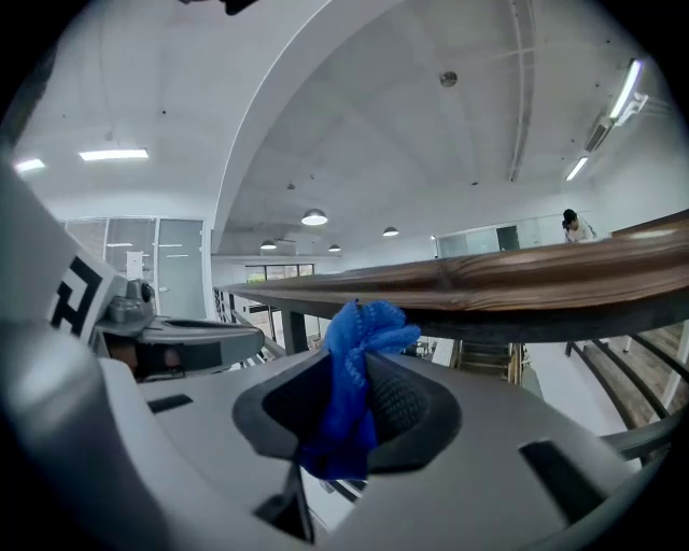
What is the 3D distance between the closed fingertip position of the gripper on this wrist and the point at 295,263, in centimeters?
805.0

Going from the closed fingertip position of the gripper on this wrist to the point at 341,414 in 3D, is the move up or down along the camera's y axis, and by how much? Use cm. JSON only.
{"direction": "down", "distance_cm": 4.5}

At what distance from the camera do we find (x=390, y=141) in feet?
9.15

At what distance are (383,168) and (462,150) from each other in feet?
6.51

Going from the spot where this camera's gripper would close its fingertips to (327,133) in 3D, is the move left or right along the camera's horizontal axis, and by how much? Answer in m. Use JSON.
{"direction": "left", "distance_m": 0.334}

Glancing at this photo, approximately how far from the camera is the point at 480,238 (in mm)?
5668

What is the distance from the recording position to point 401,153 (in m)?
3.15

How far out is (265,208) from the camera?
5001 mm

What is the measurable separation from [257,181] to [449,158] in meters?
4.88

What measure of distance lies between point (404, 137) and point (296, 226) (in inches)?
203.30

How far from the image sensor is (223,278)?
5661 mm

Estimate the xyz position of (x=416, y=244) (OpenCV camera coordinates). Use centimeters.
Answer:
(291.3, -109.4, 640.1)

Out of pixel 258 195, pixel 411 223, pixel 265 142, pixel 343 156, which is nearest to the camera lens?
pixel 265 142

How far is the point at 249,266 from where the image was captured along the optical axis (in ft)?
21.28

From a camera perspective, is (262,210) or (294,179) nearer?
(294,179)

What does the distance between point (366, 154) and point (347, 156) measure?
0.44m

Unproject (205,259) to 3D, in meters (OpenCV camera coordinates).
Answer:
(-2.869, -0.228, 2.700)

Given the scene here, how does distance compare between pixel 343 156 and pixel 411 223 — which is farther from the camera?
pixel 411 223

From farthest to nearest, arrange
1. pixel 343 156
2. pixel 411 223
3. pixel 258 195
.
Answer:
pixel 411 223 → pixel 258 195 → pixel 343 156

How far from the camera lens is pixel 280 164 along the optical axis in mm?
3143

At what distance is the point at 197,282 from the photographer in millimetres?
2585

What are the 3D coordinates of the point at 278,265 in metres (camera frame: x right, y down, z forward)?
(-3.239, -0.280, 7.437)

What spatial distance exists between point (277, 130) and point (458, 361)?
6287 millimetres

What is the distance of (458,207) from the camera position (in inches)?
188.95

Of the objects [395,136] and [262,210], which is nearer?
[395,136]

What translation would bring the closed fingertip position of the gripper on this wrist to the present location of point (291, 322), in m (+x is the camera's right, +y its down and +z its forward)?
(-0.124, 0.070, 0.263)

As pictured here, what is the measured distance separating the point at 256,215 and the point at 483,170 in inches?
298.80
